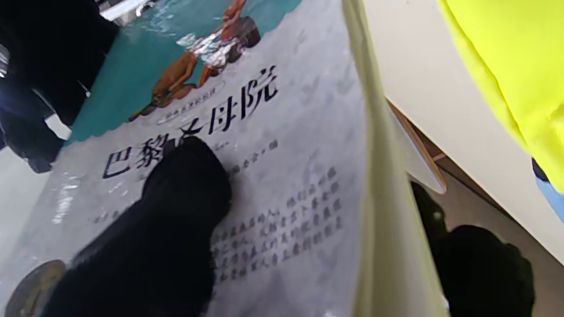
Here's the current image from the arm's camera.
camera to point 386,235 distance pls
(in mm) -> 75
What depth would a depth sensor at the camera report for point 550,22? (in mm) -> 163
How distant is point 519,187 from point 386,235? (in mm) -> 420
camera-to-point 514,162 minus camera-to-point 163,120? (in mm) -> 245
Depth to point 519,187, please. (in mm) -> 415
Measure how far point 514,162 and point 163,120 are from each other. (in mm) -> 385
Tell me how far into the scene point 1,184 sits, measured from the camera. (in mm) -> 896
